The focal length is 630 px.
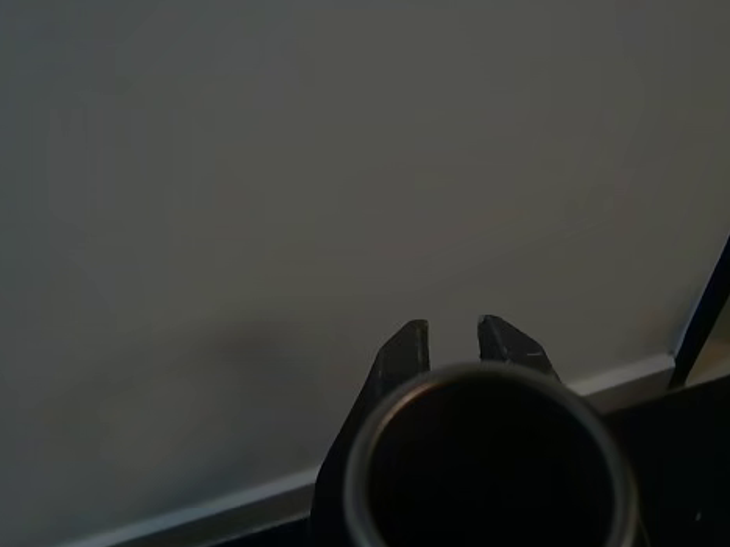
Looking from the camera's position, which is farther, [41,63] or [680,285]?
[680,285]

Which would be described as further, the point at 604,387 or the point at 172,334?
the point at 604,387

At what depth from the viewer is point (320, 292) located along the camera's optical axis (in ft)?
1.499

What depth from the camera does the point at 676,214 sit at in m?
0.474

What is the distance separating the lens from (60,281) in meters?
0.394

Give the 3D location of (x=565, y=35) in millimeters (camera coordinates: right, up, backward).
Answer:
(105, 126, -322)

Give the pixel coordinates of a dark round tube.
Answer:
[487,494]

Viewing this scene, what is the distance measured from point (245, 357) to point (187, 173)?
0.195 m

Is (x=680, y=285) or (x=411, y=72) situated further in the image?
(x=680, y=285)

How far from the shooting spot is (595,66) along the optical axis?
343 mm

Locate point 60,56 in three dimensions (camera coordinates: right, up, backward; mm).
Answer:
(-133, 94, -283)

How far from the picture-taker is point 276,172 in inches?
14.19

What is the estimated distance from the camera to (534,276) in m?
0.502

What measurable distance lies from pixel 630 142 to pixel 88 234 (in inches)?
13.39

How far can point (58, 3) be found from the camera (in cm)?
26.4

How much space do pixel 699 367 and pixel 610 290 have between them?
0.332m

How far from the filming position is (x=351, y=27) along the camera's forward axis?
0.296 metres

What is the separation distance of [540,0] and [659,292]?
0.376 m
